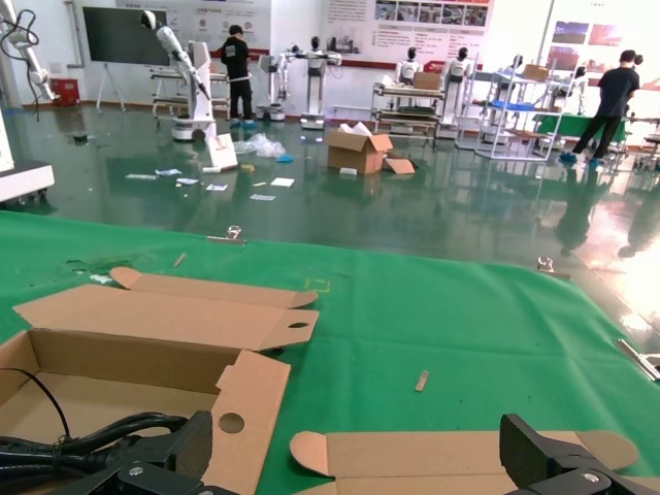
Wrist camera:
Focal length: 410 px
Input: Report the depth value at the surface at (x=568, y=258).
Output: 2613 millimeters
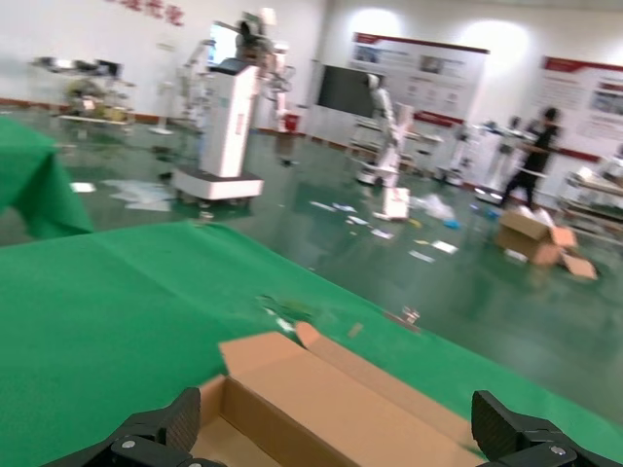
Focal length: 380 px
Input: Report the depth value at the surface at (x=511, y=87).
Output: 5424 millimeters
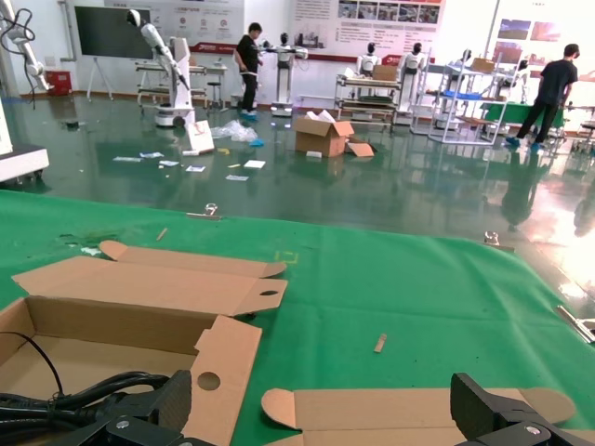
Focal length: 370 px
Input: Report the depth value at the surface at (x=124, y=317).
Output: 400 millimeters
